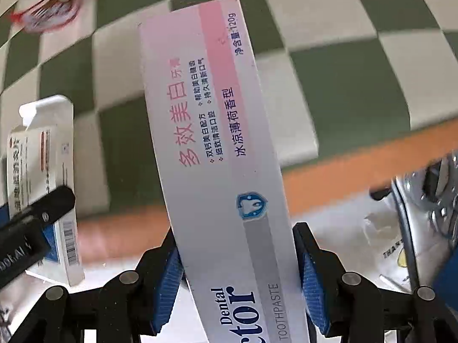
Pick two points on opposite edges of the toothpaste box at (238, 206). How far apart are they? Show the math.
True size ≈ 4.7 cm
Opposite edges: (169, 222), (285, 196)
Apparent size = sqrt((285 - 169)^2 + (222 - 196)^2) = 119 px
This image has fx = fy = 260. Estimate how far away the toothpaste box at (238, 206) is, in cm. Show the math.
Depth = focal length * true size / apparent size = 260 * 4.7 / 119 = 10.3 cm
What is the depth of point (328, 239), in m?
0.83
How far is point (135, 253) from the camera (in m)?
0.15
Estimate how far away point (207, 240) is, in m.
0.10
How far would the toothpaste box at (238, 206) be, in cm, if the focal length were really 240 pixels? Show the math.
Depth = focal length * true size / apparent size = 240 * 4.7 / 119 = 9.5 cm
